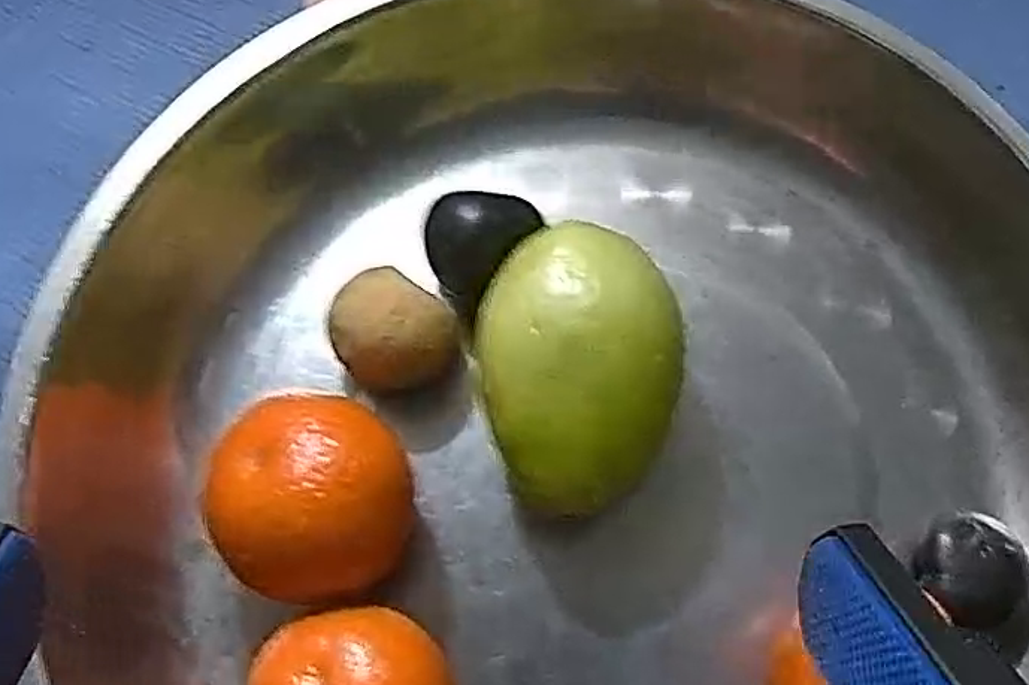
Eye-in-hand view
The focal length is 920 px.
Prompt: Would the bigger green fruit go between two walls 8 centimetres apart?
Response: yes

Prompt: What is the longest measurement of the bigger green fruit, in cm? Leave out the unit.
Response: 5.3

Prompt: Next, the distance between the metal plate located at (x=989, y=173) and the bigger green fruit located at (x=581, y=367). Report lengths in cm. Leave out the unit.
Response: 10.4

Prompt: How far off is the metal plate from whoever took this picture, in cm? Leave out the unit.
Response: 16.9

